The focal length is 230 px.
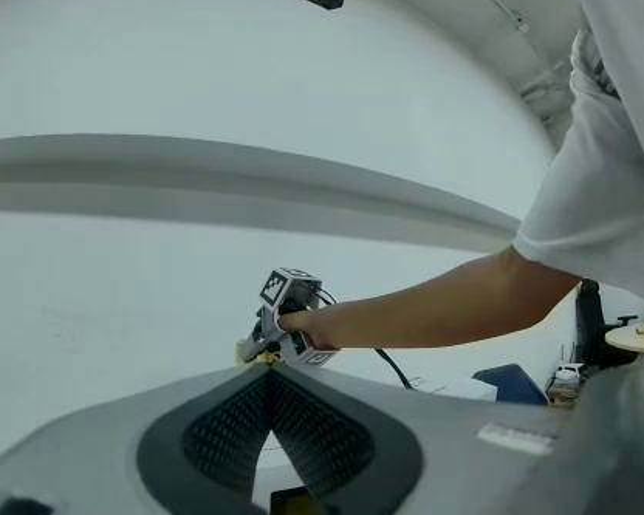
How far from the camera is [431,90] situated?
100.8 cm

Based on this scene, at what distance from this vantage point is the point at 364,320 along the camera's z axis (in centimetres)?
31.3

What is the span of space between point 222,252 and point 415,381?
827 millimetres

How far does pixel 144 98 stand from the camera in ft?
1.418

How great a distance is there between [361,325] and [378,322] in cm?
2.3

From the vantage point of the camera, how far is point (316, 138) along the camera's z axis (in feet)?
2.123

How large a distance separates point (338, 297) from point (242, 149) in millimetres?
514

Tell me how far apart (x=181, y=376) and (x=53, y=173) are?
2.362 ft

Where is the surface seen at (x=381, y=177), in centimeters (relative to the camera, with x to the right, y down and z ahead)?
(20.1, -26.0, 75.8)

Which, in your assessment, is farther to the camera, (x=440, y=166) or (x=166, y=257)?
(x=440, y=166)

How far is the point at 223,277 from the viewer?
582 mm

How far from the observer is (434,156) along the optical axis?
0.889m

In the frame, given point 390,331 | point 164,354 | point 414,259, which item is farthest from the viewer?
point 414,259

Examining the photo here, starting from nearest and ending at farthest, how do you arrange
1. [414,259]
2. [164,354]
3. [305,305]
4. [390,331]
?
[390,331] < [305,305] < [164,354] < [414,259]

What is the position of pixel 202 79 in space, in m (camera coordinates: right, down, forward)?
(-0.318, -0.523, 0.512)

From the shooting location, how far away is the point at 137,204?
0.495 metres

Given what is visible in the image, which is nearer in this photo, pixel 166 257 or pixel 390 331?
pixel 390 331

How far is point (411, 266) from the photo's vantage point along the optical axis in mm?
877

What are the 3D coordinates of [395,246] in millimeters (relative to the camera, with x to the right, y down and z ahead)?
(265, -38, 856)

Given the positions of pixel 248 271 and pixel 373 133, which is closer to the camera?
pixel 248 271

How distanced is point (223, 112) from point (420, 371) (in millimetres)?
1090

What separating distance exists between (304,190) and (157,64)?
61.2cm

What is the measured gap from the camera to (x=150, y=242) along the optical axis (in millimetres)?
505
